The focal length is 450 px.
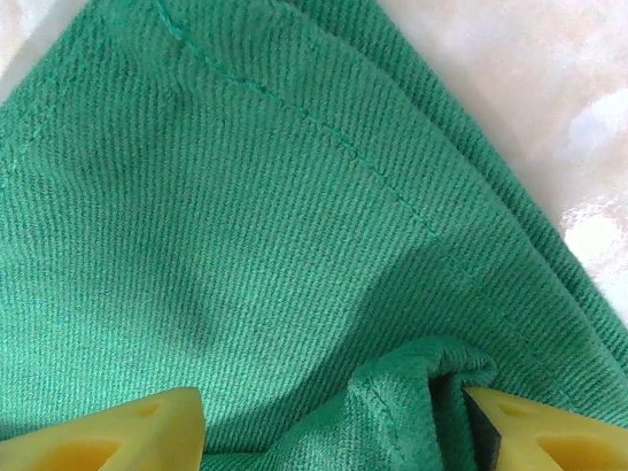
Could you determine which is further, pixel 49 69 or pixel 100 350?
pixel 100 350

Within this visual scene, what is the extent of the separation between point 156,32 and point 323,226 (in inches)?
1.67

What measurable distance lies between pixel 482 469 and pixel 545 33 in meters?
0.071

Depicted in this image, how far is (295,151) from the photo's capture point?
0.079 metres

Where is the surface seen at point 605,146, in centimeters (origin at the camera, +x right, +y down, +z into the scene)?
(4.8, -1.5, 7.2)

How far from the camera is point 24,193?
88 millimetres

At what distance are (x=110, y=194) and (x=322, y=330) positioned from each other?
0.050 meters

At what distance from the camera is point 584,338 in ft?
0.273

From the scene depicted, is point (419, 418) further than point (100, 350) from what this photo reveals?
No

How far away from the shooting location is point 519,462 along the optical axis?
61 millimetres

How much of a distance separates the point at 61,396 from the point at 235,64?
0.321 feet

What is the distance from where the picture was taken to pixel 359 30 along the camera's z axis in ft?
0.231

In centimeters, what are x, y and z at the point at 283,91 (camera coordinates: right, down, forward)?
(-0.5, -2.3, 7.4)

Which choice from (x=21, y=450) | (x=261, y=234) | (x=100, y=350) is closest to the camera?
(x=21, y=450)

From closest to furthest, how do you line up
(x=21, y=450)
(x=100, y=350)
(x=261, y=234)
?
(x=21, y=450)
(x=261, y=234)
(x=100, y=350)

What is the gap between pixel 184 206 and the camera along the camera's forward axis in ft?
0.288

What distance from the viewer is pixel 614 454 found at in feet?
0.208

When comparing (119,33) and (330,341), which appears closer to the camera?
(119,33)

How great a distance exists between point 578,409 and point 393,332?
4.1cm

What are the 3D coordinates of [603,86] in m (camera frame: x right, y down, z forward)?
(0.045, -0.023, 0.068)

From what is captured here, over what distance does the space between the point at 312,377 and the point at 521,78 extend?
7.1 centimetres

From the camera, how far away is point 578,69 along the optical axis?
68 millimetres

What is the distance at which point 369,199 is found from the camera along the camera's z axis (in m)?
0.080
